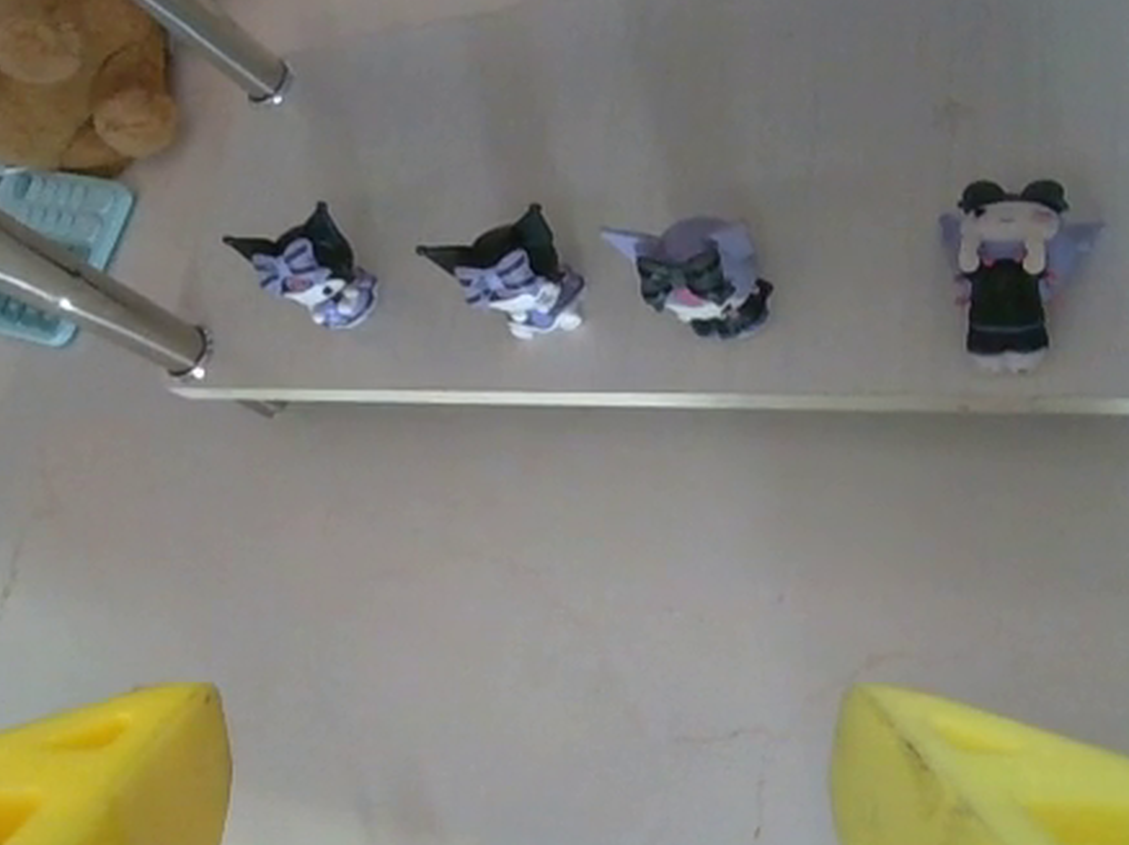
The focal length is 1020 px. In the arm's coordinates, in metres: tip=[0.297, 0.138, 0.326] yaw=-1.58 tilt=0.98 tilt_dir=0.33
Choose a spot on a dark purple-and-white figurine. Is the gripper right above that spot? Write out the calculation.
Dark purple-and-white figurine: pixel (512, 275)
Where the gripper would land: (923, 814)
Offset right in the picture ≈ -0.105 m
Offset up in the picture ≈ 0.180 m
Picture right, in the arm's axes = (cos(yaw), sin(yaw)) = (cos(-1.58), sin(-1.58)) = (-0.009, -1.000)
Picture up, in the arm's axes = (-sin(yaw), cos(yaw)) = (1.000, -0.009)
Move = offset right × picture right + offset up × picture up = -0.105 × (-0.009, -1.000) + 0.180 × (1.000, -0.009) = (0.181, 0.103) m
Target = tip + move = (0.297, 0.138) + (0.181, 0.103) = (0.478, 0.241) m
Distance to move = √(0.181² + 0.103²) = 0.208 m
Lined up (within 0.02 m)? 0.208 ≥ 0.02, so no
